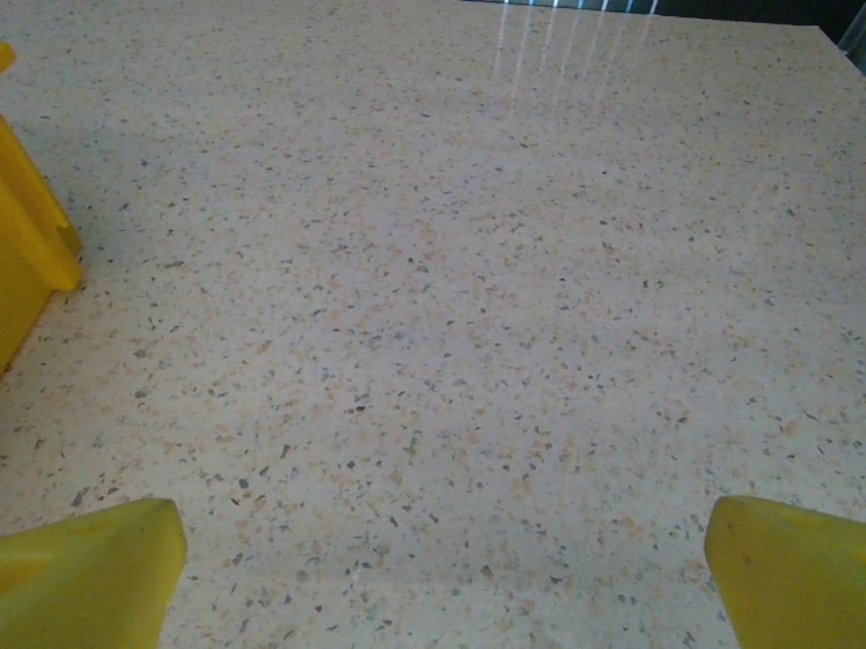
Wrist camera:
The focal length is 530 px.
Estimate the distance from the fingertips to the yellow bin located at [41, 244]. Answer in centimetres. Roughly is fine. 17
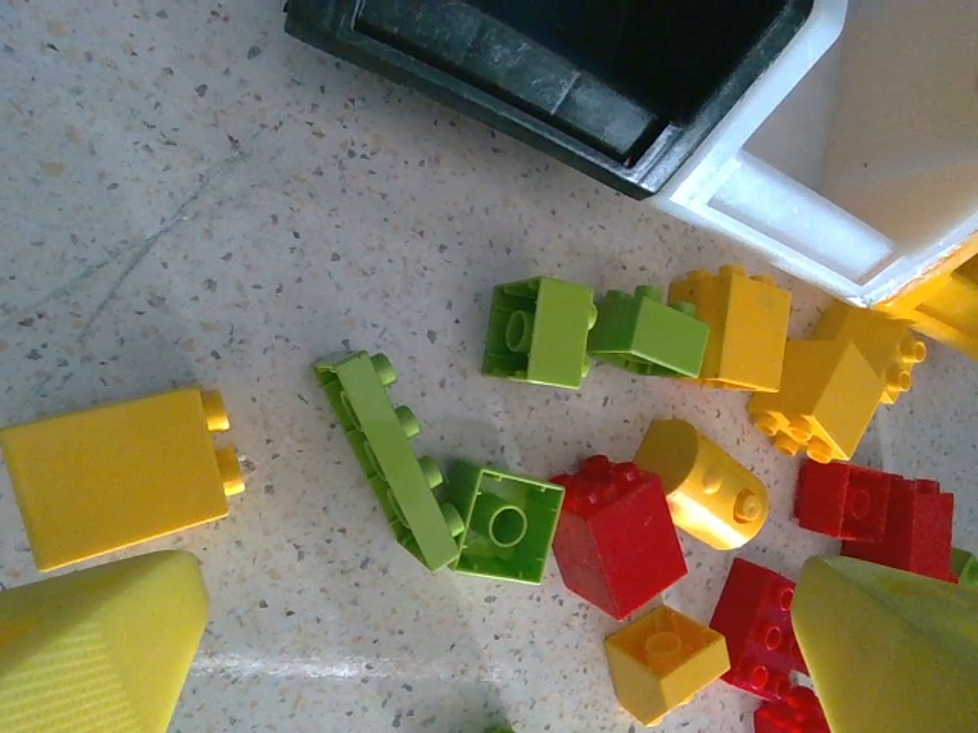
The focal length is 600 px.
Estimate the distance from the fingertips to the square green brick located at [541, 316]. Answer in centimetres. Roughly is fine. 10
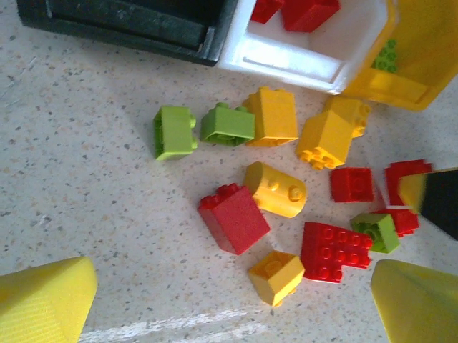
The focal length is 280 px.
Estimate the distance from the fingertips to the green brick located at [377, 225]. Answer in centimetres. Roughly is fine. 21
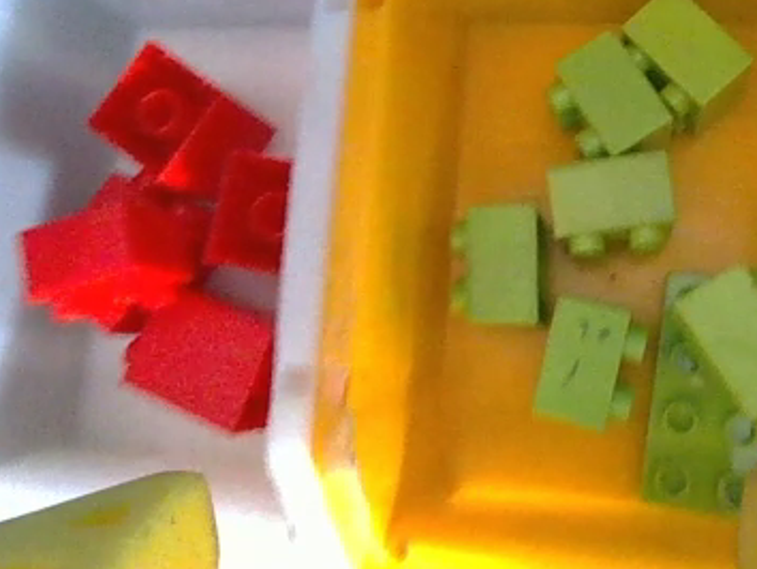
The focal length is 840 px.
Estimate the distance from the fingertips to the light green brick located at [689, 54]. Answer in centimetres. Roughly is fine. 16
